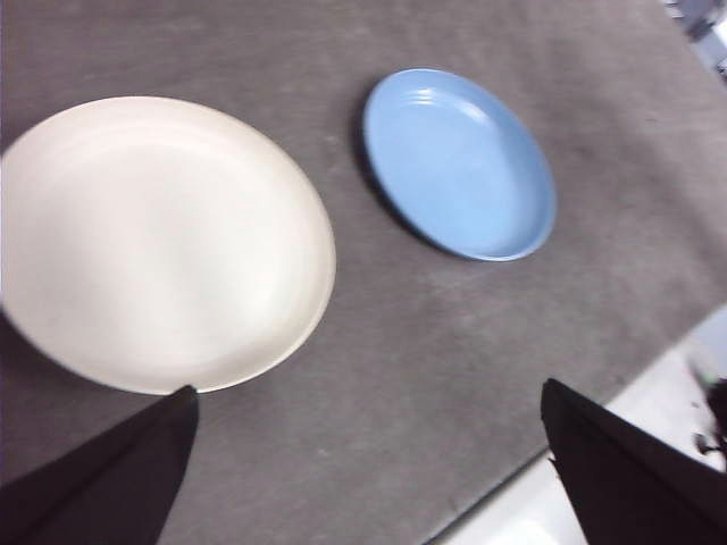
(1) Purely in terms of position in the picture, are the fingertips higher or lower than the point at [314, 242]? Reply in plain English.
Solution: In the picture, the fingertips appear lower than the point at [314, 242].
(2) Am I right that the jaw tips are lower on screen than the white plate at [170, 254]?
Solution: Yes.
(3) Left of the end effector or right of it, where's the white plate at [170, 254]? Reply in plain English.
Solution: To grasp the white plate at [170, 254], the jaws have to slide left.
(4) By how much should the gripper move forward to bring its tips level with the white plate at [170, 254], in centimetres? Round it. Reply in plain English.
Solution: Along where the gripper points, the separation between its tips and the white plate at [170, 254] is 21 cm.
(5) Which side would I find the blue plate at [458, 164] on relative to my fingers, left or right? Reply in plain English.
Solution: Aligning the TCP with the blue plate at [458, 164] requires a shift to the right.
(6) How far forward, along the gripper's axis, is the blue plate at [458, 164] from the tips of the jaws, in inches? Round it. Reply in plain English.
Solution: Along where the gripper points, the separation between its tips and the blue plate at [458, 164] is 16 in.
